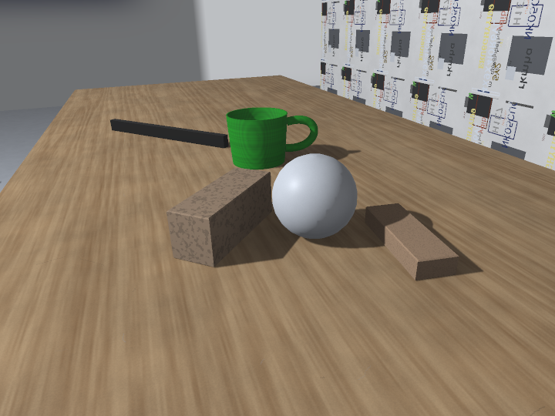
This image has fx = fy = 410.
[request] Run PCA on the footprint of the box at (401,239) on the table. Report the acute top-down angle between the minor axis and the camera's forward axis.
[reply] 79°.
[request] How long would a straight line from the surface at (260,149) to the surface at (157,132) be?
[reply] 23 cm.
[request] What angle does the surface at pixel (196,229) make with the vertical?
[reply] 0°.
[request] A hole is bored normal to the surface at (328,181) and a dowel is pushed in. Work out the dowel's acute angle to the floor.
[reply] 40°.
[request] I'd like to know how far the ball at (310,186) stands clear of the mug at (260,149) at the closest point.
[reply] 13 cm.
